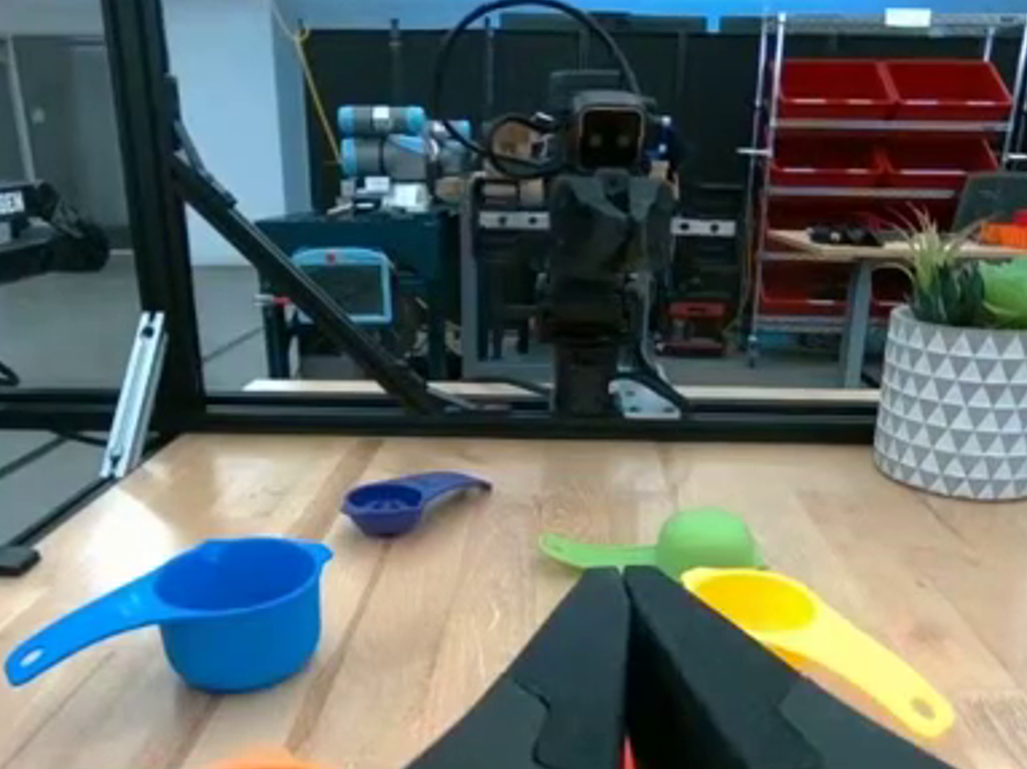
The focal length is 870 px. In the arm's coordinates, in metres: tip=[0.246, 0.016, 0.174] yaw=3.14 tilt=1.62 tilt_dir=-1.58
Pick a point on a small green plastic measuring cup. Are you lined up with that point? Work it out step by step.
Small green plastic measuring cup: pixel (703, 537)
Where the gripper would land if lowered vertically: below the picture
Error right in the picture ~ 0.089 m
Error up in the picture ~ 0.367 m
Picture right, in the arm's axes = (cos(yaw), sin(yaw)) = (cos(3.14), sin(3.14)) = (-1.000, 0.002)
Picture up, in the arm's axes = (-sin(yaw), cos(yaw)) = (-0.002, -1.000)
Move = error right * picture right + error up * picture up = 0.089 * (-1.000, 0.002) + 0.367 * (-0.002, -1.000) = (-0.090, -0.367) m
Goal = tip + move = (0.246, 0.016) + (-0.090, -0.367) = (0.156, -0.351) m
Distance to move = sqrt((-0.090)**2 + (-0.367)**2) = 0.378 m
Lined up (within 0.02 m)? 0.378 >= 0.02, so no
